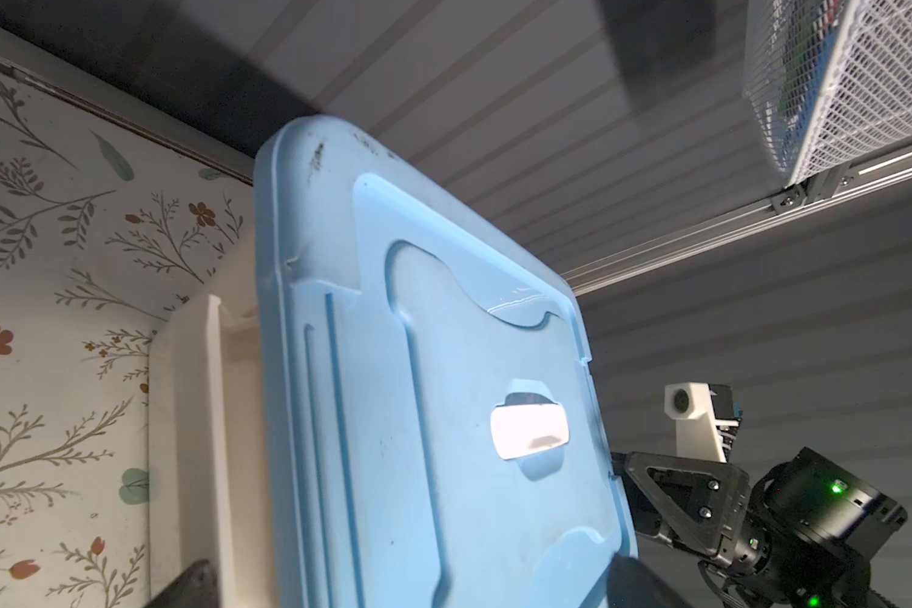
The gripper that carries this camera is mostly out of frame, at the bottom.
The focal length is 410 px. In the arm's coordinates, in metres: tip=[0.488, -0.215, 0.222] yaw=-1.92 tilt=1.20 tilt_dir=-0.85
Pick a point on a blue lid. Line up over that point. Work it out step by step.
Blue lid: at (447, 549)
Spot straight below the gripper: (333, 585)
Error right in the picture: about 0.050 m
Error up in the picture: about 0.011 m
Picture right, in the arm's axes = (cos(yaw), sin(yaw)) = (cos(-1.92), sin(-1.92)) = (-0.342, -0.940)
Picture up, in the arm's axes = (-sin(yaw), cos(yaw)) = (0.940, -0.342)
Move = error right * picture right + error up * picture up = 0.050 * (-0.342, -0.940) + 0.011 * (0.940, -0.342) = (-0.007, -0.051) m
Target = tip + move = (0.488, -0.215) + (-0.007, -0.051) = (0.481, -0.266) m
Length of the move = sqrt((-0.007)^2 + (-0.051)^2) = 0.051 m
Already lined up (within 0.02 m)? 0.051 >= 0.02, so no
